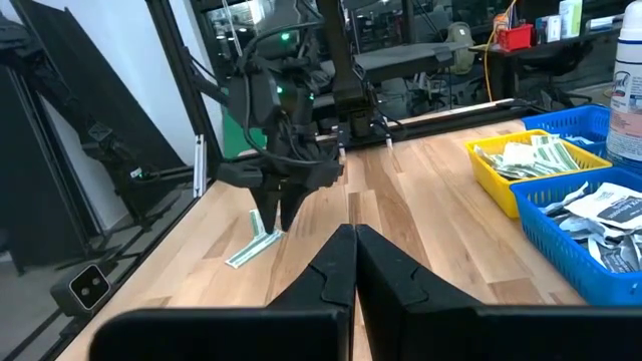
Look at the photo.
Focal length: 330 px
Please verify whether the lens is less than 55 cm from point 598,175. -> yes
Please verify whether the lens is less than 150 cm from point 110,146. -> yes
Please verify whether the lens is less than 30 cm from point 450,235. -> no
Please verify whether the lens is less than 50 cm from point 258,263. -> yes
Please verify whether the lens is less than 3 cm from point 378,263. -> no
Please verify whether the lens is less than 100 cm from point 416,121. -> yes
